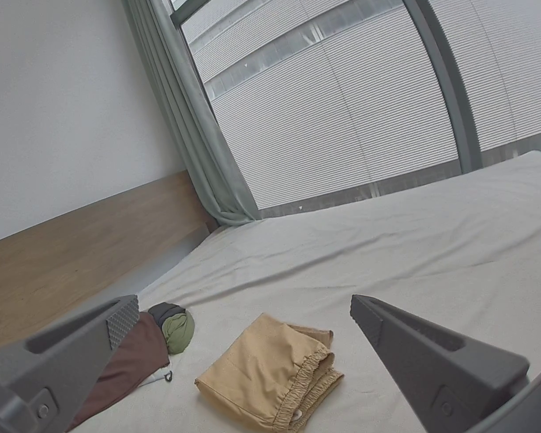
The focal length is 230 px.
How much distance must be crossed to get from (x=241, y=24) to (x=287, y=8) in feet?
1.03

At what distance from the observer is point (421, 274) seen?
0.54m

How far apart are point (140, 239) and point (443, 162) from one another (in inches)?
67.06

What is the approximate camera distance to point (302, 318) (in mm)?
569

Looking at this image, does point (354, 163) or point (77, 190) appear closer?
point (77, 190)

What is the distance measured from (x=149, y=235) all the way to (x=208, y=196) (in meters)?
0.46

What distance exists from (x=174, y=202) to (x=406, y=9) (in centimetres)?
175.6

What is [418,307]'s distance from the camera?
0.46 m

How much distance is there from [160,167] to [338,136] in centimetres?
111.8

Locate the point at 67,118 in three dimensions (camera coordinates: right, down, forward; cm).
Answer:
(-106.2, -48.3, 84.8)

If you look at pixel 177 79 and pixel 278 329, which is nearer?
pixel 278 329

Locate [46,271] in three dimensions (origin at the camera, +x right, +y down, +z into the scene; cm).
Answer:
(-91.5, 26.7, 68.7)

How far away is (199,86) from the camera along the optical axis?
4.233 feet

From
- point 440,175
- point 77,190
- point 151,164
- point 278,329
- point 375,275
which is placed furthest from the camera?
point 151,164

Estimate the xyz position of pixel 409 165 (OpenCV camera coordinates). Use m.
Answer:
(0.785, -0.261, 1.173)

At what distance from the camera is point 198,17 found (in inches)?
46.75

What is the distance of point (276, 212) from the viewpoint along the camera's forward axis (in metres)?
1.55

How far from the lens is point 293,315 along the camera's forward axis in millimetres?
591

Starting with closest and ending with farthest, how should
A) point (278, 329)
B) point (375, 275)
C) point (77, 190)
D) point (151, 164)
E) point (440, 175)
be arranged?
point (278, 329) → point (375, 275) → point (77, 190) → point (440, 175) → point (151, 164)

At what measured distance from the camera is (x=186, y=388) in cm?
44.7

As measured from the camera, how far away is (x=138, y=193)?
1.15 meters

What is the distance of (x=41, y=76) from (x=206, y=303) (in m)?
1.41

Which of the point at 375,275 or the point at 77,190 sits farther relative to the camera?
the point at 77,190
